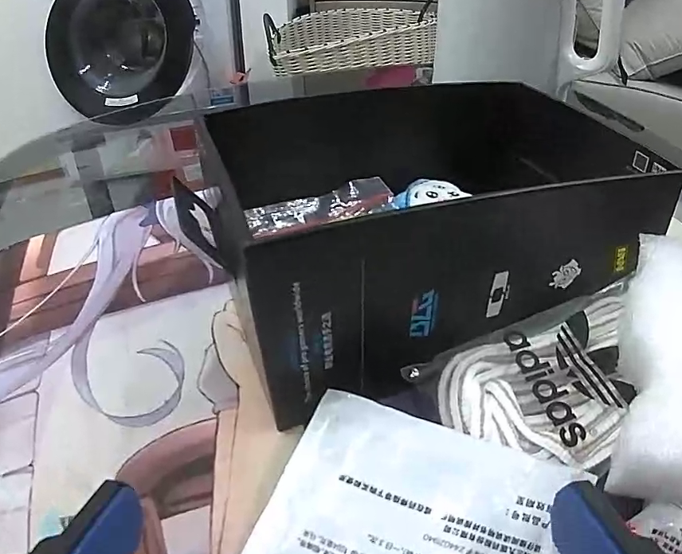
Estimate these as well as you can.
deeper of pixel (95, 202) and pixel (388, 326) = pixel (95, 202)
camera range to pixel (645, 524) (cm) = 10.3
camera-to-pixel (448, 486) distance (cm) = 12.1
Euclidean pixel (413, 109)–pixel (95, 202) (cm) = 22.4
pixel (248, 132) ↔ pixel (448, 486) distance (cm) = 17.0
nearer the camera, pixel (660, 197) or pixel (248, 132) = pixel (660, 197)
